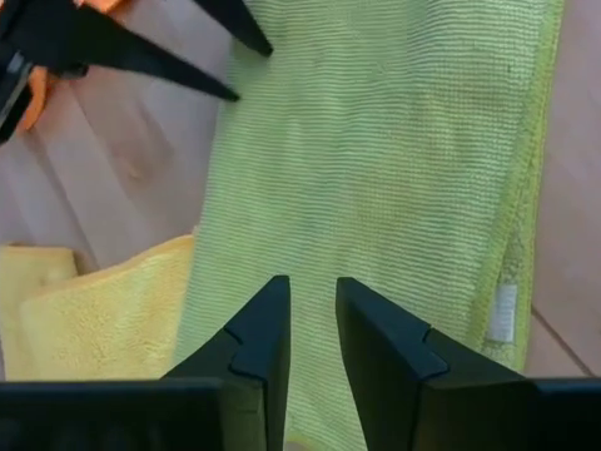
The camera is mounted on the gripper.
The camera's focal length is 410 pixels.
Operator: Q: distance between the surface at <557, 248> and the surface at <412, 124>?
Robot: My estimate is 6.9 centimeters.
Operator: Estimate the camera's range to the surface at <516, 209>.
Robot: 14.5 centimeters.
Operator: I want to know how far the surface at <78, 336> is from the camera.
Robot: The camera is 23.1 centimeters from the surface at <78, 336>.
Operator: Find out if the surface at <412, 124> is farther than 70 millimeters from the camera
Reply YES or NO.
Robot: YES.
